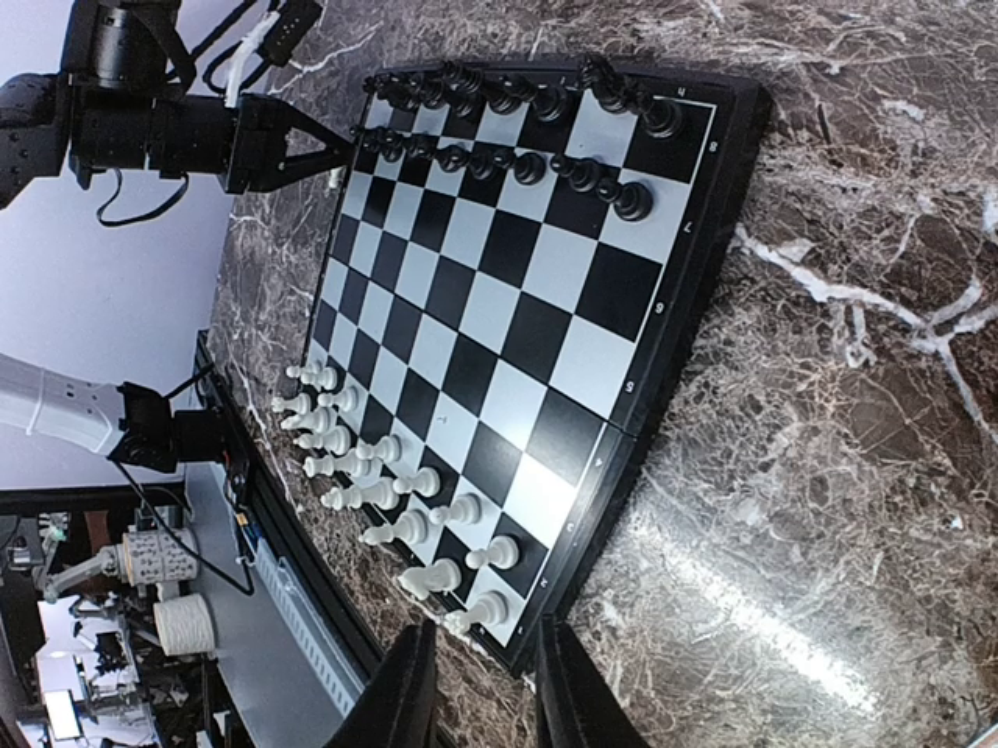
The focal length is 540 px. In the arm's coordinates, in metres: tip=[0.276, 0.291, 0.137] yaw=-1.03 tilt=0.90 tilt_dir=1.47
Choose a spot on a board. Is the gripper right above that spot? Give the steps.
Board: pixel (507, 326)
Spot straight below the gripper: (726, 522)
Error right in the image: about -0.097 m
Error up in the image: about 0.080 m
Image right, in the arm's axes = (cos(yaw), sin(yaw)) = (cos(-1.03), sin(-1.03)) = (0.515, -0.857)
Image up, in the arm's axes = (-sin(yaw), cos(yaw)) = (0.857, 0.515)
Move = error right * image right + error up * image up = -0.097 * (0.515, -0.857) + 0.080 * (0.857, 0.515) = (0.019, 0.124) m
New position = tip + move = (0.276, 0.291) + (0.019, 0.124) = (0.295, 0.415) m
Distance to move = sqrt(0.019^2 + 0.124^2) = 0.125 m
Lined up (within 0.02 m)? 0.125 >= 0.02, so no
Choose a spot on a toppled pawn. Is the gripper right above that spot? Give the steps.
Toppled pawn: pixel (632, 201)
Spot straight below the gripper: (726, 522)
Error right in the image: about -0.025 m
Error up in the image: about 0.120 m
Image right, in the arm's axes = (cos(yaw), sin(yaw)) = (cos(-1.03), sin(-1.03)) = (0.515, -0.857)
Image up, in the arm's axes = (-sin(yaw), cos(yaw)) = (0.857, 0.515)
Move = error right * image right + error up * image up = -0.025 * (0.515, -0.857) + 0.120 * (0.857, 0.515) = (0.090, 0.083) m
New position = tip + move = (0.276, 0.291) + (0.090, 0.083) = (0.366, 0.374) m
Distance to move = sqrt(0.090^2 + 0.083^2) = 0.122 m
Lined up (within 0.02 m)? 0.122 >= 0.02, so no
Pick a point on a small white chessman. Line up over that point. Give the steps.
Small white chessman: pixel (490, 608)
Spot straight below the gripper: (726, 522)
Error right in the image: about -0.105 m
Error up in the image: about -0.054 m
Image right, in the arm's axes = (cos(yaw), sin(yaw)) = (cos(-1.03), sin(-1.03)) = (0.515, -0.857)
Image up, in the arm's axes = (-sin(yaw), cos(yaw)) = (0.857, 0.515)
Move = error right * image right + error up * image up = -0.105 * (0.515, -0.857) + (-0.054) * (0.857, 0.515) = (-0.100, 0.062) m
New position = tip + move = (0.276, 0.291) + (-0.100, 0.062) = (0.176, 0.353) m
Distance to move = sqrt((-0.100)^2 + 0.062^2) = 0.118 m
Lined up to begin with (within 0.02 m)? 0.118 >= 0.02, so no
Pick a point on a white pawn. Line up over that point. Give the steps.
White pawn: pixel (501, 553)
Spot straight below the gripper: (726, 522)
Error right in the image: about -0.097 m
Error up in the image: about -0.023 m
Image right, in the arm's axes = (cos(yaw), sin(yaw)) = (cos(-1.03), sin(-1.03)) = (0.515, -0.857)
Image up, in the arm's axes = (-sin(yaw), cos(yaw)) = (0.857, 0.515)
Move = error right * image right + error up * image up = -0.097 * (0.515, -0.857) + (-0.023) * (0.857, 0.515) = (-0.070, 0.071) m
New position = tip + move = (0.276, 0.291) + (-0.070, 0.071) = (0.206, 0.362) m
Distance to move = sqrt((-0.070)^2 + 0.071^2) = 0.100 m
Lined up to begin with (within 0.02 m)? 0.100 >= 0.02, so no
